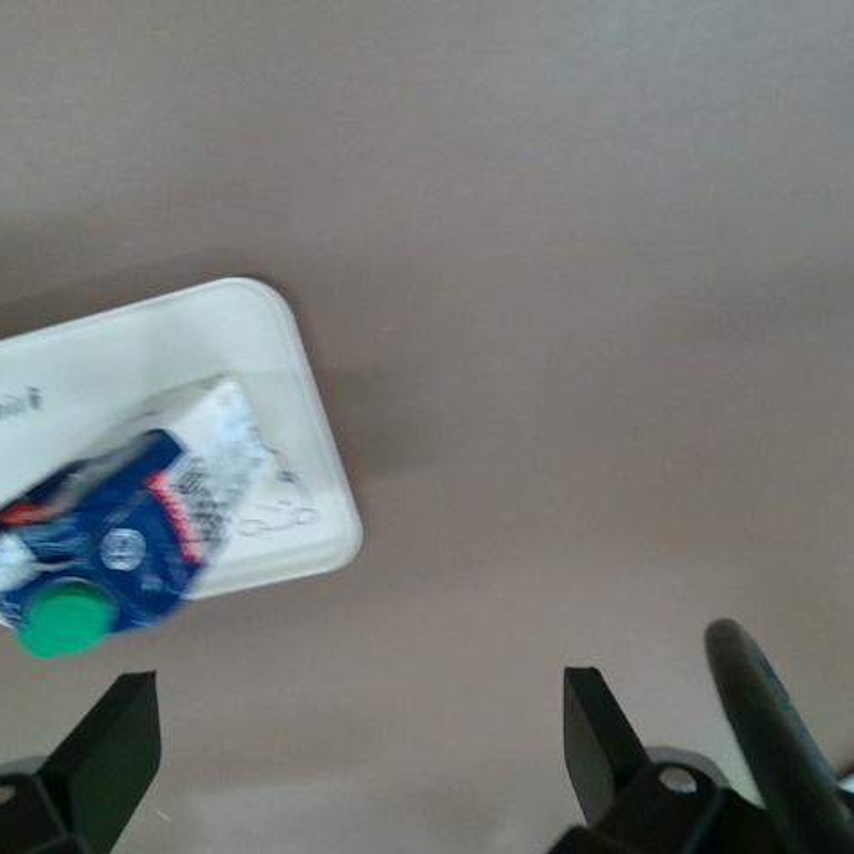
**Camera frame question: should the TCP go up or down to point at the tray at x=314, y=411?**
up

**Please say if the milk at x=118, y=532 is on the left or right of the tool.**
left

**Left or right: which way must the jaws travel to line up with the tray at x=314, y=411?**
left

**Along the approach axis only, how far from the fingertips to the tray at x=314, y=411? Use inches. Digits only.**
12

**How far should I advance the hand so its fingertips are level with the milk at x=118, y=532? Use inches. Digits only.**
5

